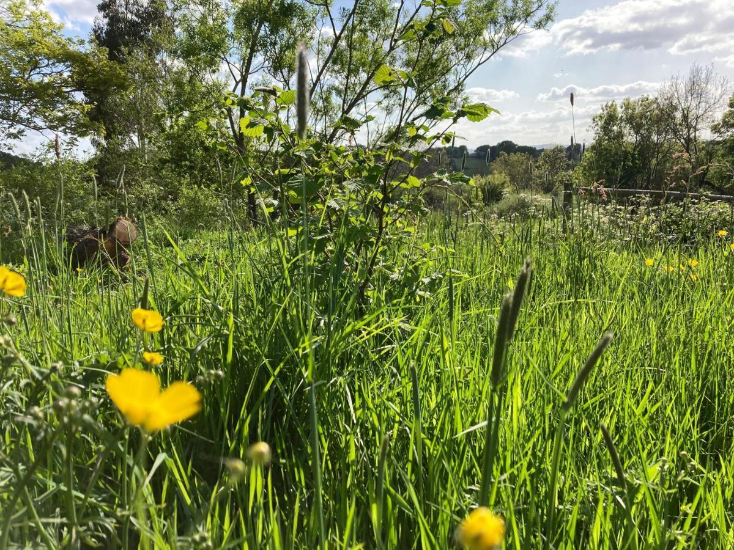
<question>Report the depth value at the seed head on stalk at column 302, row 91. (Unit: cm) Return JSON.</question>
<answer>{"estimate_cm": 34.5}</answer>
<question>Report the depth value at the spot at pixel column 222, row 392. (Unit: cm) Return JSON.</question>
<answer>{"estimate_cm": 42.1}</answer>
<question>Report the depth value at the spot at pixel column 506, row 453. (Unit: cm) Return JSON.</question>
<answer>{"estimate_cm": 38.9}</answer>
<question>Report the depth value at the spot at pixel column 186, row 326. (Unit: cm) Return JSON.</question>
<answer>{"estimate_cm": 47.3}</answer>
